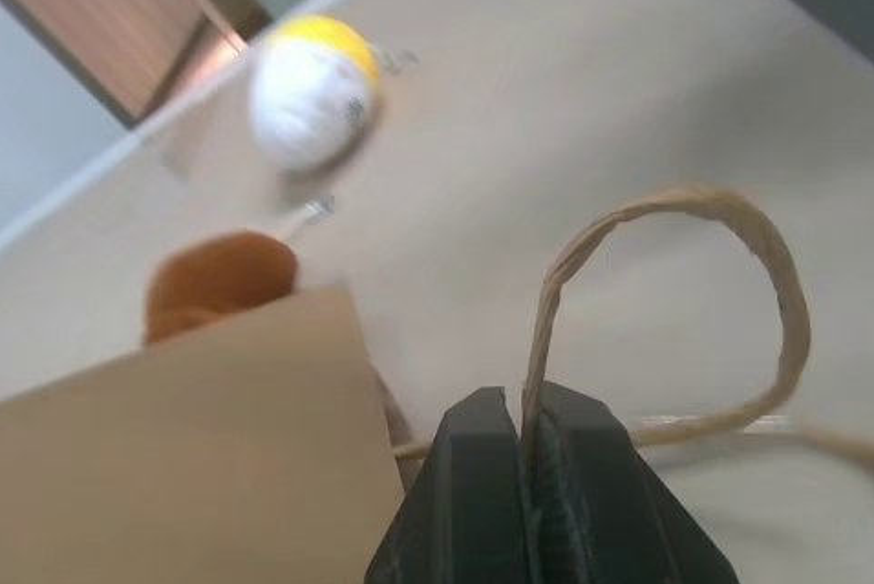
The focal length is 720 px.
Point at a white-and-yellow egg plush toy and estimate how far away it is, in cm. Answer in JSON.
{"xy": [315, 79], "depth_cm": 34.6}
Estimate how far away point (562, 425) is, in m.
0.078
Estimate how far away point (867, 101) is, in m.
0.194
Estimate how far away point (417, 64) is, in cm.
39.7
